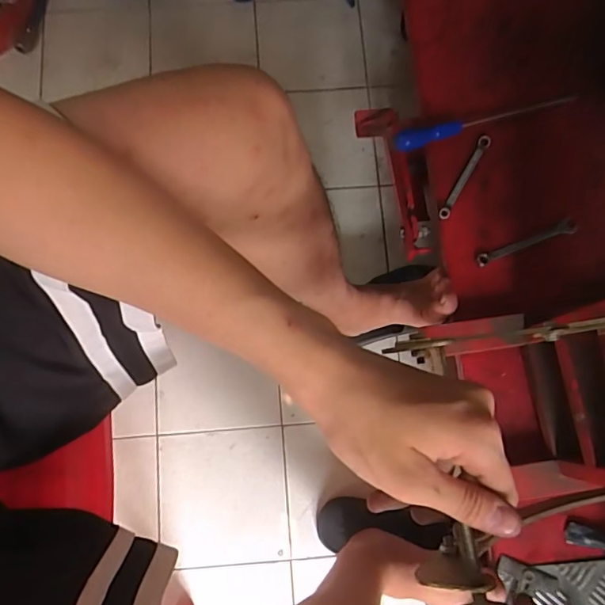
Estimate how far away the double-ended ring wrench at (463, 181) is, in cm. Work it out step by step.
Opposite edges: (487, 136), (441, 219)
Actual span across the view ≈ 13.0 cm
Span in pixels = √((487 − 441)² + (219 − 136)²) = 95 px
Focal length ≈ 490 px
Depth = focal length × actual span / span in pixels = 490 × 13.0 / 95 = 67.1 cm
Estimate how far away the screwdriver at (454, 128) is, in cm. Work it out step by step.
Opposite edges: (392, 136), (573, 100)
Actual span across the view ≈ 25.2 cm
Span in pixels = √((573 − 392)² + (136 − 100)²) = 185 px
Depth = focal length × actual span / span in pixels = 490 × 25.2 / 185 = 66.7 cm
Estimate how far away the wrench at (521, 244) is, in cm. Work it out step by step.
Opposite edges: (475, 261), (575, 223)
Actual span across the view ≈ 14.2 cm
Span in pixels = √((575 − 475)² + (261 − 223)²) = 107 px
Depth = focal length × actual span / span in pixels = 490 × 14.2 / 107 = 65.0 cm
